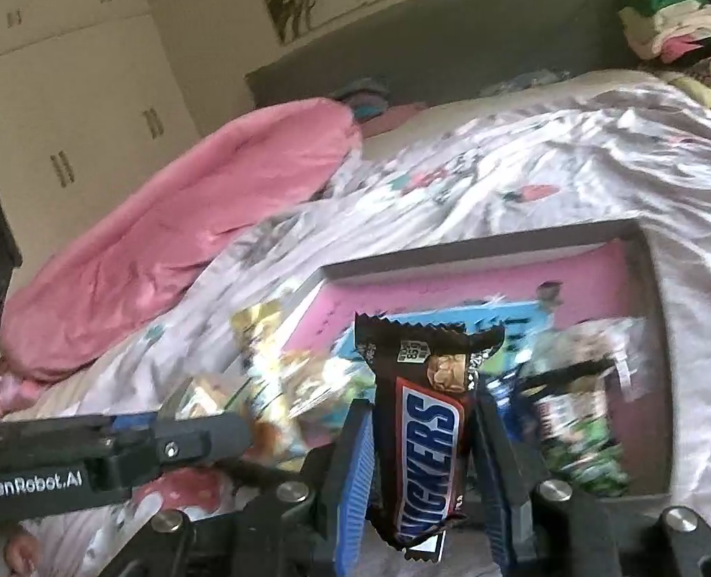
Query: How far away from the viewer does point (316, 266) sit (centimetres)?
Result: about 46.3 cm
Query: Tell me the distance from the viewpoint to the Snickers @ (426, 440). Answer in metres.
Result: about 0.106 m
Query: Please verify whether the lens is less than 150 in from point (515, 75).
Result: yes
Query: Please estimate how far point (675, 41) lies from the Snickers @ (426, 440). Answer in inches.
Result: about 64.6 in
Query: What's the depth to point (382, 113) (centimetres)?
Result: about 189.4 cm
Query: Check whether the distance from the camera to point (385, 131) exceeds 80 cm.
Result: yes
